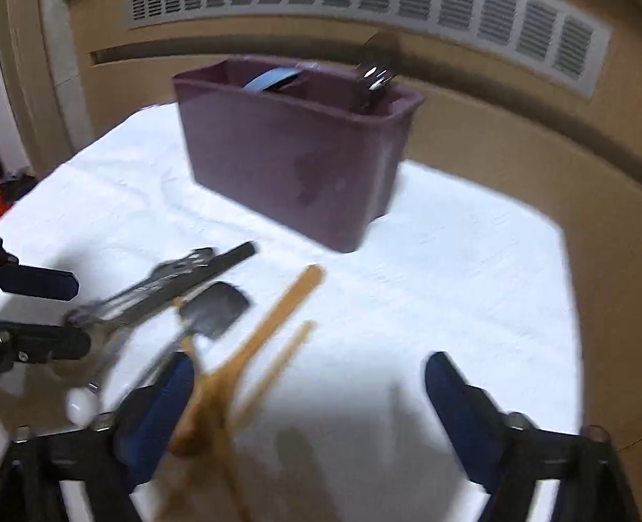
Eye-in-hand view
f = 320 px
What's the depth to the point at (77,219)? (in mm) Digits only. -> 242
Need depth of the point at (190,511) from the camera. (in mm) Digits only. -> 110
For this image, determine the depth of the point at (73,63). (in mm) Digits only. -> 392
